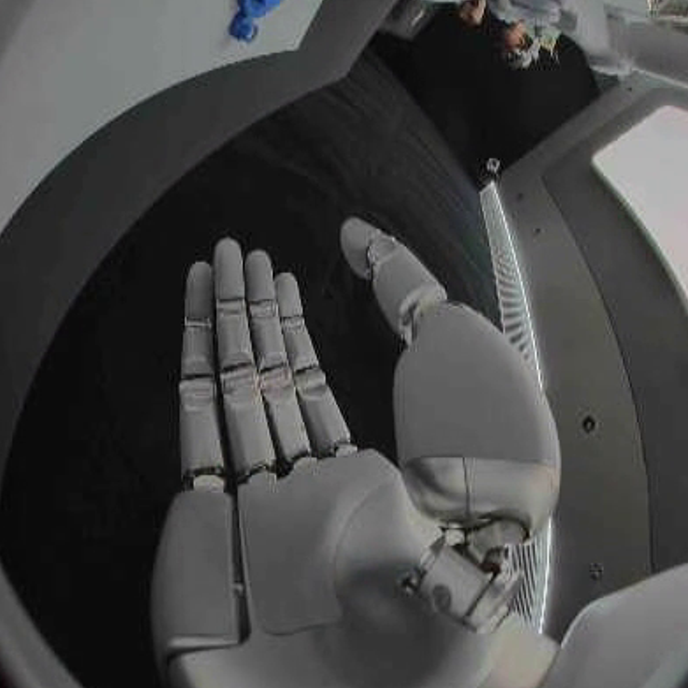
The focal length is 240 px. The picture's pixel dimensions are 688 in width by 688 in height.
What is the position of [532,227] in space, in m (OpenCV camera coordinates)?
(1.866, -0.886, 1.784)

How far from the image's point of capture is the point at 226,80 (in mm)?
180

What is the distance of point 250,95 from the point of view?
251 millimetres

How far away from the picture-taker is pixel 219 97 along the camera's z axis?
19.4 centimetres

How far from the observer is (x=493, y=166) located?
2260 mm

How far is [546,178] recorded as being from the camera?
164.8cm

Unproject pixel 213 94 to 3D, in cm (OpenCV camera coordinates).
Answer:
(-14.9, -21.6, 18.1)

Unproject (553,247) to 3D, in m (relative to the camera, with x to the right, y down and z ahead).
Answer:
(1.861, -0.649, 1.536)

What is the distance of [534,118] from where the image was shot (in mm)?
1580

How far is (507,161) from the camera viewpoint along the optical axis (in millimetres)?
2130

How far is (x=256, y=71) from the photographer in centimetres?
21.5

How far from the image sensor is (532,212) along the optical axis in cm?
180.0
